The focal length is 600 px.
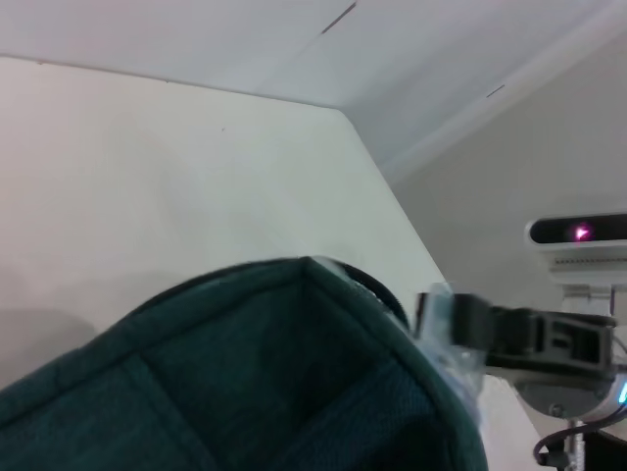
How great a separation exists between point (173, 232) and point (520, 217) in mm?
1210

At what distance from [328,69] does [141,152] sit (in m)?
0.299

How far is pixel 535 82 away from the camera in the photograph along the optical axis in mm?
1301

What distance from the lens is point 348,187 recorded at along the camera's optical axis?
0.724 metres

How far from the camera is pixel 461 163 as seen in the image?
1.491 m

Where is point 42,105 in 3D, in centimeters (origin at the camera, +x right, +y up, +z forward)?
(-17.5, 8.8, 39.8)

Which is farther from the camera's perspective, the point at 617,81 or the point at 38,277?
the point at 617,81

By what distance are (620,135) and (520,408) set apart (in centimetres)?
82.5

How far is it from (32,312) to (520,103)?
1.313 meters

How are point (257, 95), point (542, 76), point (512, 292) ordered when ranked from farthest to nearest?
1. point (512, 292)
2. point (542, 76)
3. point (257, 95)

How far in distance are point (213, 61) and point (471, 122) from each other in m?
0.926

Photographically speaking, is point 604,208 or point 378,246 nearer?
point 378,246

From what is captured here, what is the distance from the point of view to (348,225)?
26.33 inches

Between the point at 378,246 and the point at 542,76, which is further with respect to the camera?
the point at 542,76

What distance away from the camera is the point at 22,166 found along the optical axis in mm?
359

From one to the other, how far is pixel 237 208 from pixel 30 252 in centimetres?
20.6

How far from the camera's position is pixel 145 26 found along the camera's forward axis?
0.441 metres

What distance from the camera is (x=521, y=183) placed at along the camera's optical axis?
144.9 centimetres

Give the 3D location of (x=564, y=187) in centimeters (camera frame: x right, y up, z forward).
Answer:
(60.4, 11.9, 141.4)

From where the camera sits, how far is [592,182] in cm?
138.8

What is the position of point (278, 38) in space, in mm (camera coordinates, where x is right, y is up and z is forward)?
(-27, 185, 555)

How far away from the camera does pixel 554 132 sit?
139.2 cm

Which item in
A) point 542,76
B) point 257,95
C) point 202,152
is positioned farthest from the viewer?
point 542,76
